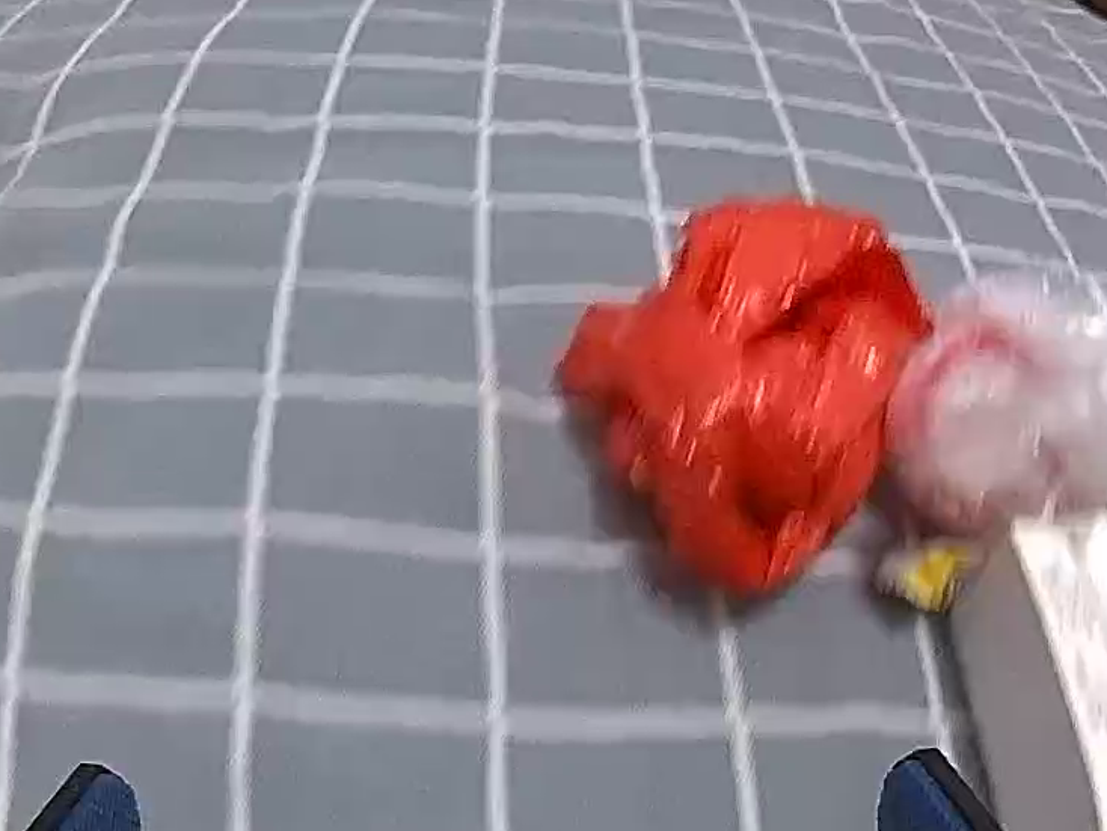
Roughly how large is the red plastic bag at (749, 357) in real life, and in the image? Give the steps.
True size ≈ 5.9 cm
Edge pixels: (671, 268), (868, 491)
Apparent size = √((868 − 671)² + (491 − 268)²) = 298 px
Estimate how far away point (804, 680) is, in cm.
18.6
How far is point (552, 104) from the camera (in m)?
0.278
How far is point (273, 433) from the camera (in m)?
0.200
